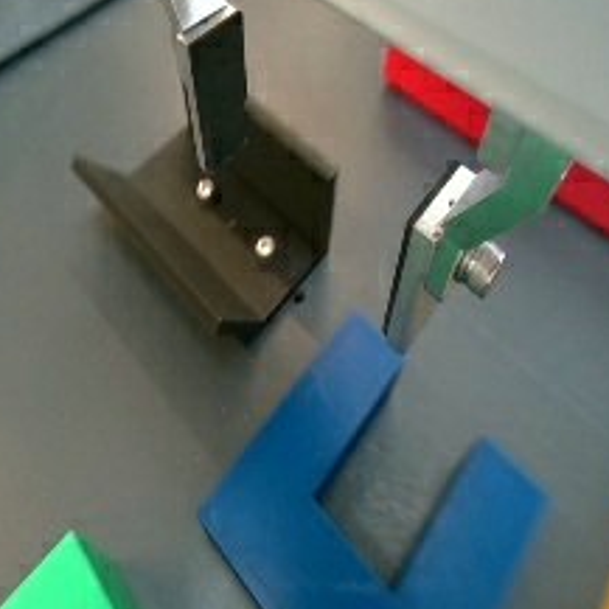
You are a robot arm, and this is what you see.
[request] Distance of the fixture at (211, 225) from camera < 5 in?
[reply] No.
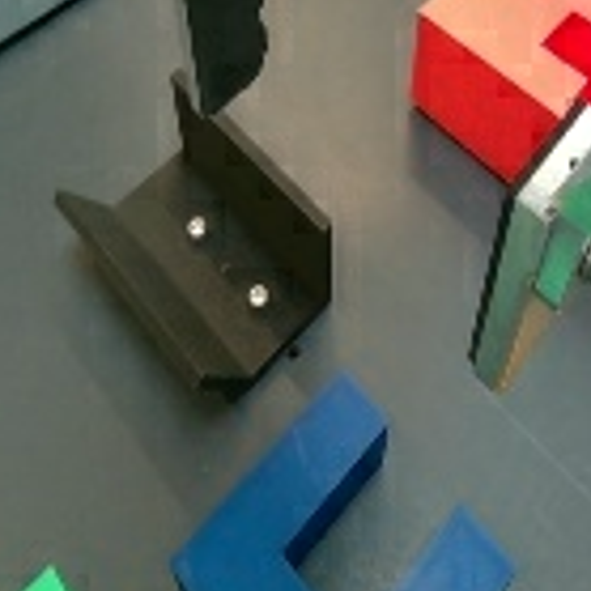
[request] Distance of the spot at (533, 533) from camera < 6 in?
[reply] No.
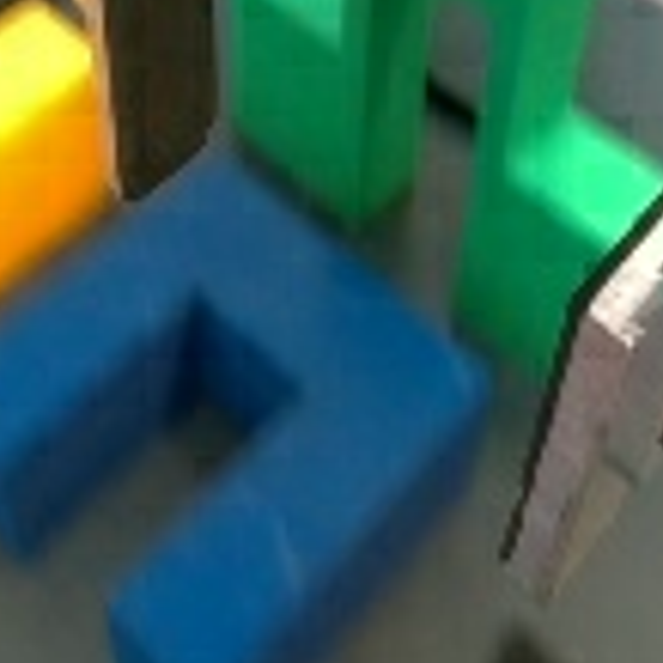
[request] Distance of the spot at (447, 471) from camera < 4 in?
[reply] No.
